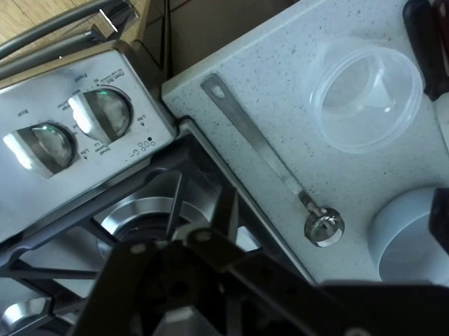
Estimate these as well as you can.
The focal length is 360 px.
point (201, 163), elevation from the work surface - 3.5 centimeters
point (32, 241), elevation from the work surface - 4.0 centimeters
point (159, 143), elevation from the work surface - 3.3 centimeters
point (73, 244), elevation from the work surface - 1.6 centimeters
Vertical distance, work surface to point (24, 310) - 2.0 centimeters
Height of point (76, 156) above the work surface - 2.2 centimeters
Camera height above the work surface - 36.7 centimeters
